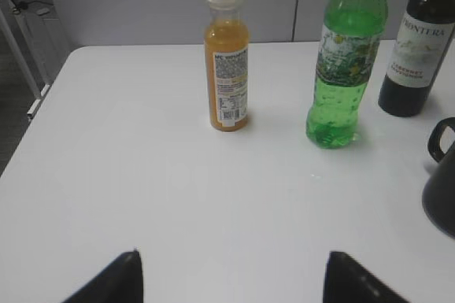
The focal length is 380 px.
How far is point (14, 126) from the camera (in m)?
1.556
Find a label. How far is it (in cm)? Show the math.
Position in the image: (421, 41)
Opposite edges: (407, 87), (428, 23)
Span in pixels = sqrt((428 - 407)^2 + (87 - 23)^2) = 67 px
Physical span: about 8.2 cm
Distance from the camera = focal length * physical span / span in pixels = 380 * 8.2 / 67 = 46.5 cm
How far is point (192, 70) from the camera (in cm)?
63.3
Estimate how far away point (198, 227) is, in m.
0.416
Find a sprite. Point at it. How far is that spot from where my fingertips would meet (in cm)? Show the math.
Where the fingertips would meet: pixel (232, 281), depth: about 12.0 cm
Sprite: pixel (354, 23), depth: about 37.1 cm
Forward = object depth - fingertip depth = 37.1 - 12.0 = 25.1 cm
Right of the fingertips: about 12.1 cm
Down from the fingertips: about -17.9 cm
Straight-line distance = sqrt(forward^2 + right^2 + down^2) = sqrt(25.1^2 + 12.1^2 + (-17.9)^2) = 33.1 cm
